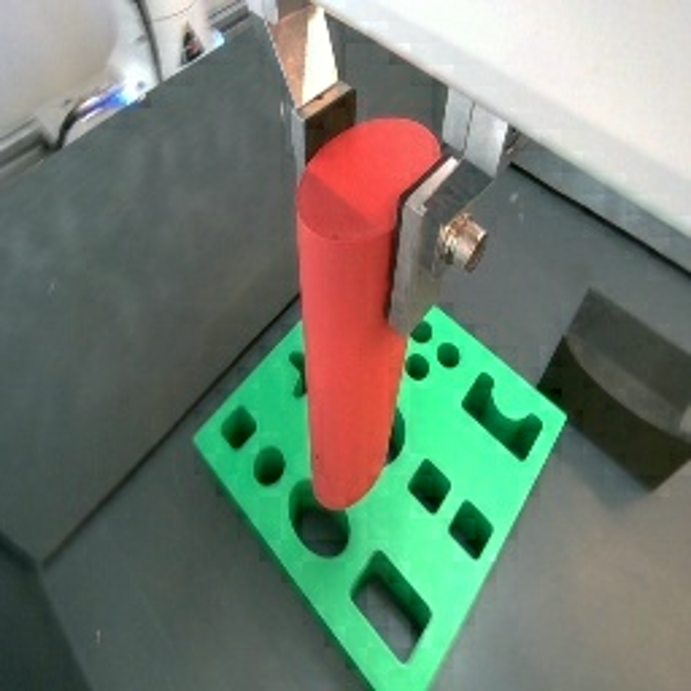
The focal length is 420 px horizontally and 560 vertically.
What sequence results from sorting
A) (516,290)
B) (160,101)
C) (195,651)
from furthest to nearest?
(516,290), (160,101), (195,651)

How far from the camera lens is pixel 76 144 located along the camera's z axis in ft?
1.170

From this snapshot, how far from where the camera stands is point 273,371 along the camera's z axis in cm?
39.5

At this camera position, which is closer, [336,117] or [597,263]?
[336,117]

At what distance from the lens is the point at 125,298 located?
390 mm

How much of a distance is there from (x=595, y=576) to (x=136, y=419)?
0.424 meters

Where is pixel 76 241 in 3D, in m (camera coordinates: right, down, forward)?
(-0.226, -0.070, 0.363)

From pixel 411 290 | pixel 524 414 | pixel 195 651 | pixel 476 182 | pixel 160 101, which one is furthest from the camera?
pixel 160 101

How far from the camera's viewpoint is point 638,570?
35.5cm

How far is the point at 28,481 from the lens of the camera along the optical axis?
357mm

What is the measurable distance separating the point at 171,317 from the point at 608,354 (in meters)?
0.440

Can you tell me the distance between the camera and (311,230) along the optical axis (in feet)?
0.409

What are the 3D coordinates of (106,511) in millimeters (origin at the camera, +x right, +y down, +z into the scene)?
(-215, 114, 391)

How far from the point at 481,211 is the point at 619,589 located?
355 millimetres

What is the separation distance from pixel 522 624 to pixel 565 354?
178 mm

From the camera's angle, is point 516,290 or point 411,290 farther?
point 516,290

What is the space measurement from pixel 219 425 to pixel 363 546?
0.147 meters

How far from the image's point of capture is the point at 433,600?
0.304 metres

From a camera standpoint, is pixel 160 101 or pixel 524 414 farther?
pixel 160 101

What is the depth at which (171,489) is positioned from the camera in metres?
0.399

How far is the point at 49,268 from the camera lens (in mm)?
352

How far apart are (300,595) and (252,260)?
0.262 metres

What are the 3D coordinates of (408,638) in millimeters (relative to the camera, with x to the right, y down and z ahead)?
(57, 173, 334)
